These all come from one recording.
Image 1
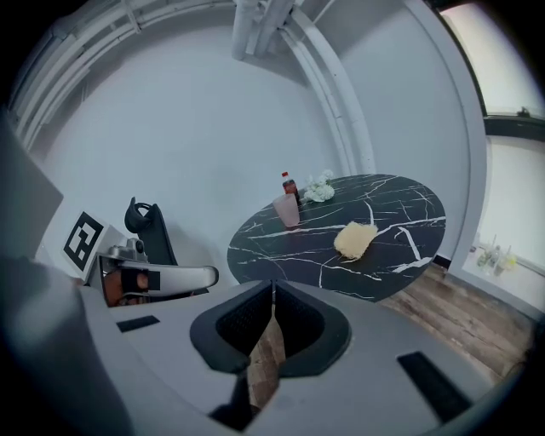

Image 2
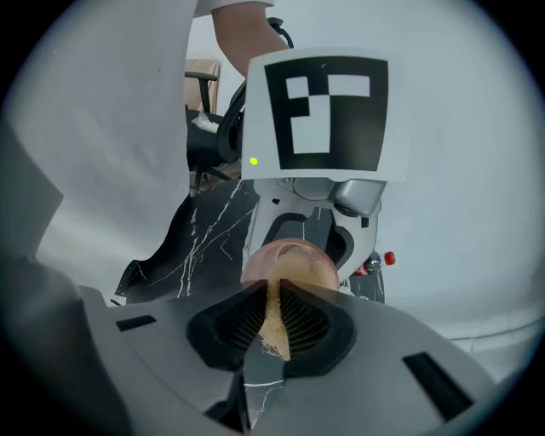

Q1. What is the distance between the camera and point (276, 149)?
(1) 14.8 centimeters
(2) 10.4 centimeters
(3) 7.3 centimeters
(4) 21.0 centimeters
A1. 3

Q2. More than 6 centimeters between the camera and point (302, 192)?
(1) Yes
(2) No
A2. 1

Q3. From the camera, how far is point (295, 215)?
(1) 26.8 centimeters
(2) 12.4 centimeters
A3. 2

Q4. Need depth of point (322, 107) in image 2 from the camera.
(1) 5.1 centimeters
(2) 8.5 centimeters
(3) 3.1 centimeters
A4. 1

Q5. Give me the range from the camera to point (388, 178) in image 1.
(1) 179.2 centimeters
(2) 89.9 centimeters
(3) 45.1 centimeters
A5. 3

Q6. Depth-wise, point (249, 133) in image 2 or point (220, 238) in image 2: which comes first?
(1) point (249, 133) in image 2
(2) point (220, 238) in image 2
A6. 1

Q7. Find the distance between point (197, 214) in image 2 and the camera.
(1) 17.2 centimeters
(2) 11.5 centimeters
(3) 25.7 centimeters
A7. 3

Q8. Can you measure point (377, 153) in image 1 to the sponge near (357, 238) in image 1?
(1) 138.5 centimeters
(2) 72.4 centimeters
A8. 2

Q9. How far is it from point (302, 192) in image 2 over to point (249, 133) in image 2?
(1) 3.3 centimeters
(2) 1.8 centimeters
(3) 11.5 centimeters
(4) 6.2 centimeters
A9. 4

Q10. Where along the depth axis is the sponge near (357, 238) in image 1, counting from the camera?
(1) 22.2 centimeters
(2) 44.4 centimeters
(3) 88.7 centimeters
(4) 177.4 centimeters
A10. 1

